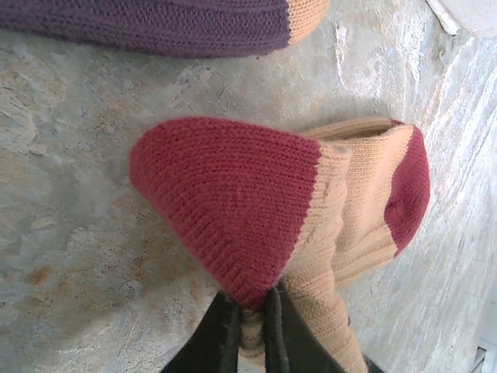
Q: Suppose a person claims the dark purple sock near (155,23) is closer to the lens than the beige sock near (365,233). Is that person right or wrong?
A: right
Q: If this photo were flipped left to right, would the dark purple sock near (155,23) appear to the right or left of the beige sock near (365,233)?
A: right
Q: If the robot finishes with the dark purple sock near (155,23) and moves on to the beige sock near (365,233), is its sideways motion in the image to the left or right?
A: right
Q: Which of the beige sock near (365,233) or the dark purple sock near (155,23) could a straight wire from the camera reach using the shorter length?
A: the dark purple sock
